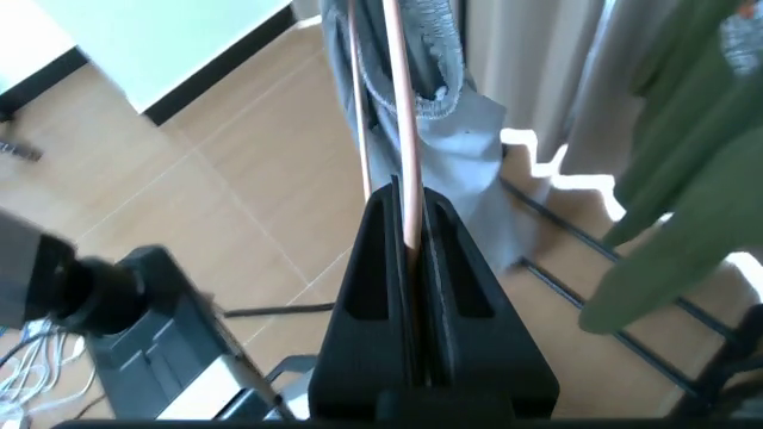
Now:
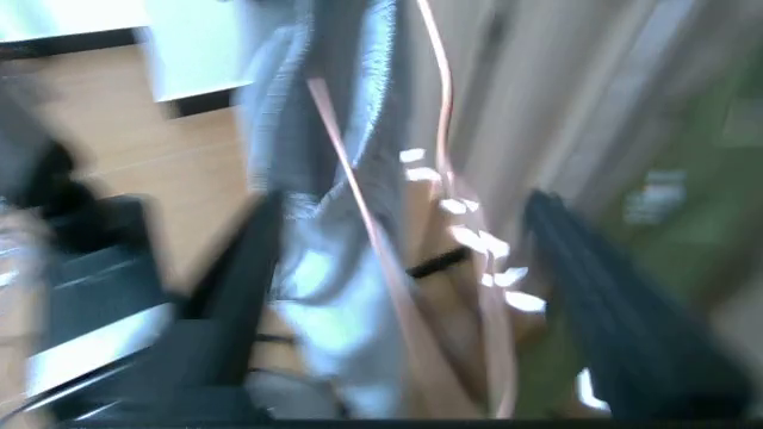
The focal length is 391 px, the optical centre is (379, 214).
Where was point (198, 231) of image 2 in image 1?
[232, 228]
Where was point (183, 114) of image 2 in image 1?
[166, 117]
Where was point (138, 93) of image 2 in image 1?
[117, 111]
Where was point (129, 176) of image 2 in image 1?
[145, 201]
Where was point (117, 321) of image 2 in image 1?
[192, 380]
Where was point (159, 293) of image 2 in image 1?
[217, 338]
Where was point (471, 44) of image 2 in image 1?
out of view
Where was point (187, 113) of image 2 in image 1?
[172, 113]
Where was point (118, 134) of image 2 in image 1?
[115, 163]
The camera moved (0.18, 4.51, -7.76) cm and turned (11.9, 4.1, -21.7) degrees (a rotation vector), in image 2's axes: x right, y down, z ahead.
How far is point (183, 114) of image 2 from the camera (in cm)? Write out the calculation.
In image 1: (166, 117)
Lens distortion: small
Without the rotation = (166, 117) rotated by (-11.9, -4.1, 21.7) degrees = (177, 121)
Shift in y = 121 − 114 = 7 px, too small to triangulate
Depth ≈ 176.6 cm
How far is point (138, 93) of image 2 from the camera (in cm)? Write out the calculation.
In image 1: (117, 111)
Lens distortion: small
Without the rotation = (117, 111) rotated by (-11.9, -4.1, 21.7) degrees = (134, 97)
Shift in x = 134 − 138 = -4 px, too small to triangulate
Depth ≈ 187.4 cm
